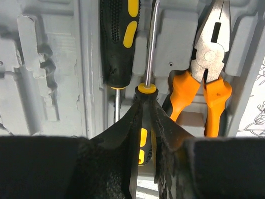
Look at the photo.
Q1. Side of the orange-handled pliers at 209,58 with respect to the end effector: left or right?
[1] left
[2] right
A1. 2

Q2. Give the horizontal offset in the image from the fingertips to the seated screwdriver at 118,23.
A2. Left: 18 mm

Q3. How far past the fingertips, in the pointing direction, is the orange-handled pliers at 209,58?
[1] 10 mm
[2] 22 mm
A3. 2

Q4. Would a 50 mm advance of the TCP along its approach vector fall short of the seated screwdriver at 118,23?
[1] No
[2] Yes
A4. 1

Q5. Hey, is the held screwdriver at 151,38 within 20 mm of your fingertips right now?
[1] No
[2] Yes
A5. 1

